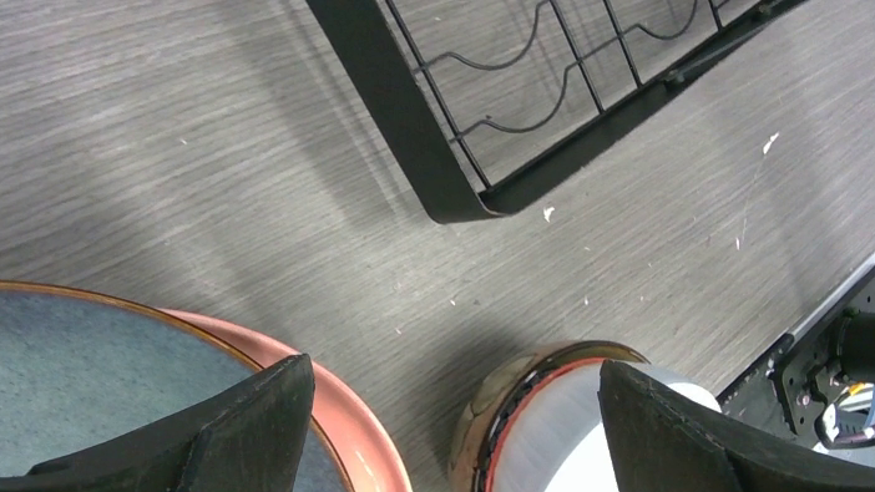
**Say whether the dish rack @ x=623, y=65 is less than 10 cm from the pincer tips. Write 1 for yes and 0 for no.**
0

